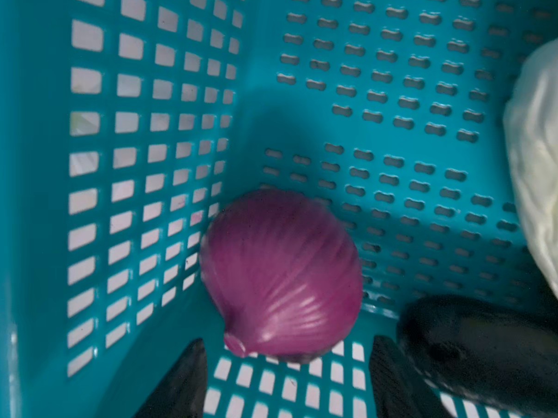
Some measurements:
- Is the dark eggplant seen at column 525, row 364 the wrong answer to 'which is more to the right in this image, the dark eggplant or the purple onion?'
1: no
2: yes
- 1
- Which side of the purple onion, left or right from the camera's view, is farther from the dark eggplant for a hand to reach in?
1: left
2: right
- 1
